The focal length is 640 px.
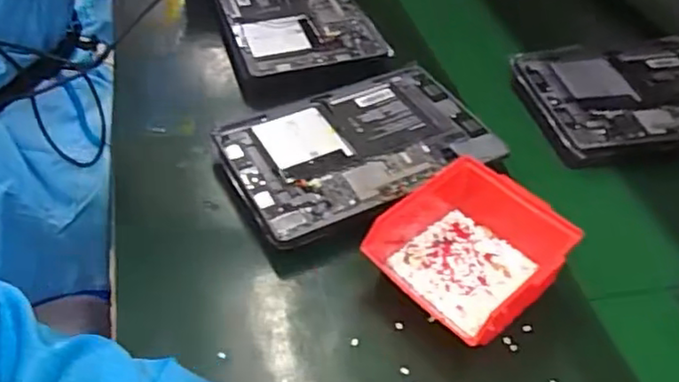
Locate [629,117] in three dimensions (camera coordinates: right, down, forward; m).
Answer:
(0.310, -0.079, 0.709)

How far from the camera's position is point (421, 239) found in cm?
58.6

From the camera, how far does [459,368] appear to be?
19.97 inches

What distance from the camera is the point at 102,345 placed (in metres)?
0.428

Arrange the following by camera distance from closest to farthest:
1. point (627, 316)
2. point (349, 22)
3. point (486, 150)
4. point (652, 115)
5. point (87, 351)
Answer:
point (87, 351)
point (627, 316)
point (486, 150)
point (652, 115)
point (349, 22)

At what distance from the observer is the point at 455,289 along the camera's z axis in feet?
1.797

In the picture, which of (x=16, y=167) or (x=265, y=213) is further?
(x=16, y=167)

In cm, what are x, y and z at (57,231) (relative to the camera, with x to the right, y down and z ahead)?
(-34.9, 5.0, 77.4)

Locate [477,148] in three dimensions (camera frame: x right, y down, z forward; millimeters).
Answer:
(134, -42, 638)

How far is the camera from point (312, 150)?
0.627 m

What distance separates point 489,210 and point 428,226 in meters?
0.066

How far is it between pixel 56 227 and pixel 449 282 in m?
0.493

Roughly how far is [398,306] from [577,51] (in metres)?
0.438

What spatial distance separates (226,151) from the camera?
24.74 inches

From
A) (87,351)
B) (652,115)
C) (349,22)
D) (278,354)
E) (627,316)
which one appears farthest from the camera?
(349,22)

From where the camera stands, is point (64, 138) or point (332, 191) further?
point (64, 138)

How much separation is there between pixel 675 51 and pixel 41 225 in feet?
2.629

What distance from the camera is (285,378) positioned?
492mm

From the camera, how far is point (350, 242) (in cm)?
56.3

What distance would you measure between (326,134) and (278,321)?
0.208 m

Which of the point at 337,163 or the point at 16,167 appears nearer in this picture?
the point at 337,163

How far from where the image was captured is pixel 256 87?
2.357 ft

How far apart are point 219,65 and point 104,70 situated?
0.161m
